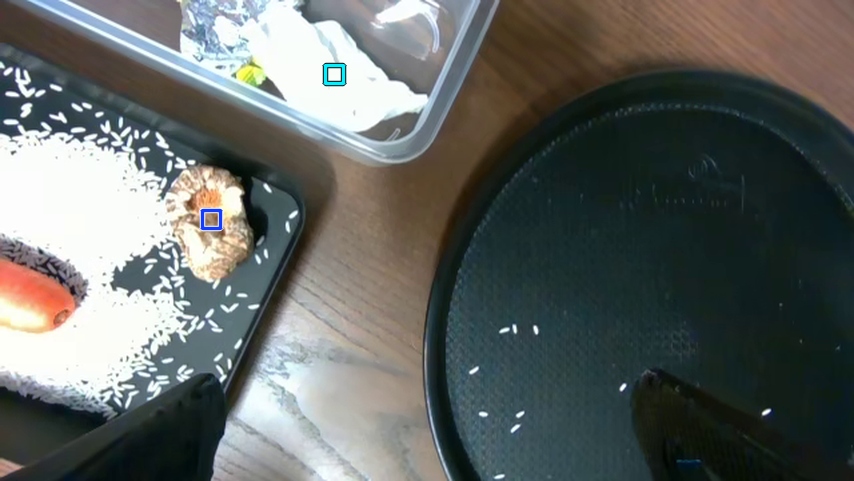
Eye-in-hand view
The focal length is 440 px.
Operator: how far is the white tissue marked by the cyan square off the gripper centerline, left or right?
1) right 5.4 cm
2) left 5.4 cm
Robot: 2
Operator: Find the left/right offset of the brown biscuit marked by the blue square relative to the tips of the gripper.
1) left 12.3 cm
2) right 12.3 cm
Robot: 1
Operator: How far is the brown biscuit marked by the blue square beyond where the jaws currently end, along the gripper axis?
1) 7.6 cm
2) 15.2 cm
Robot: 2
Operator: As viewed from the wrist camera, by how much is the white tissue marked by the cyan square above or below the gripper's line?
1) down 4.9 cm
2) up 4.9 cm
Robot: 2
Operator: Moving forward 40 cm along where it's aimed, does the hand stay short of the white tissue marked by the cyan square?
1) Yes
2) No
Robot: 2
